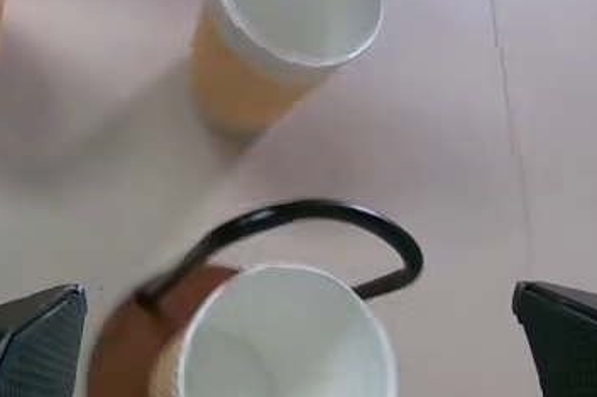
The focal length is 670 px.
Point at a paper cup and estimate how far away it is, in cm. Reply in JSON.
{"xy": [293, 4], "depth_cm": 30.6}
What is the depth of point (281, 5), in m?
0.307
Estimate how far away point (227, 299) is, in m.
0.228
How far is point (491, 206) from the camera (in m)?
0.387
